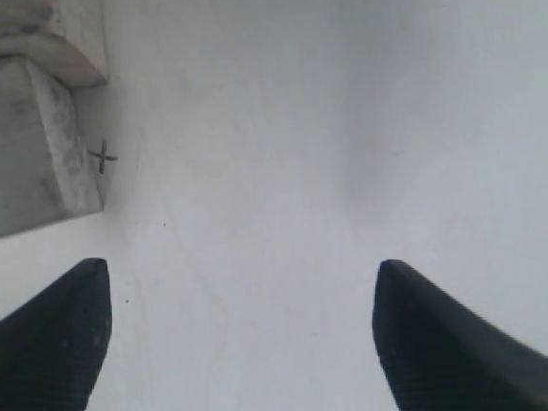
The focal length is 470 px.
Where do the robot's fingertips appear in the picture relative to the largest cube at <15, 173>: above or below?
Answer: The robot's fingertips appear below the largest cube at <15, 173> in the picture.
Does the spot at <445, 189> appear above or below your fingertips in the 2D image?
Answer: In the 2D image, the spot at <445, 189> is above the fingertips.
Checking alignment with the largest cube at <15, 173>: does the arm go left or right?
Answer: It's left for the largest cube at <15, 173>.
